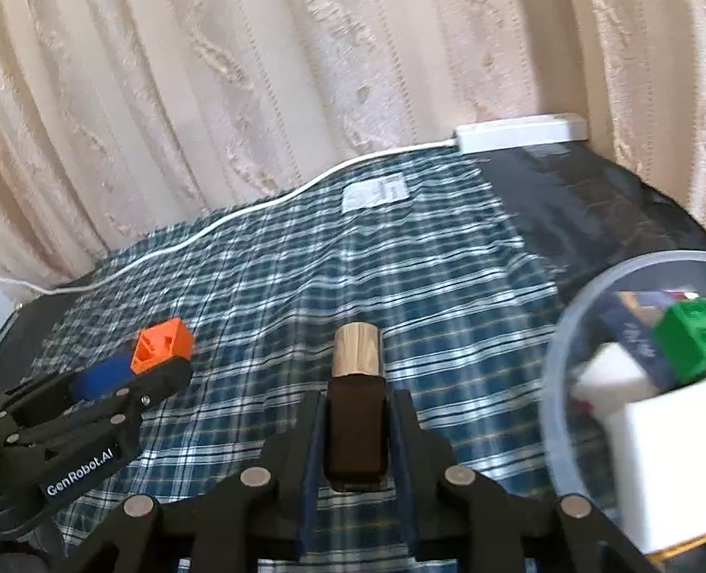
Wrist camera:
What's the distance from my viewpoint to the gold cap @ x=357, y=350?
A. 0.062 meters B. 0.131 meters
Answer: B
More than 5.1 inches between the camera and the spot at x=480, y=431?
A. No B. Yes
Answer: B
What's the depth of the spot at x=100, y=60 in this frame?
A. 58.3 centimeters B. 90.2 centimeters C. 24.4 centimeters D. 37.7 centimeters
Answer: D
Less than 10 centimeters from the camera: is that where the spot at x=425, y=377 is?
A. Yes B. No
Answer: B
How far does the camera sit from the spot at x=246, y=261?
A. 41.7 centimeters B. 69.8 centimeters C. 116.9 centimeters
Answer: A
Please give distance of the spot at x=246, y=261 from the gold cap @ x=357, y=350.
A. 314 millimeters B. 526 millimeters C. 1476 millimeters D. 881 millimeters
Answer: A
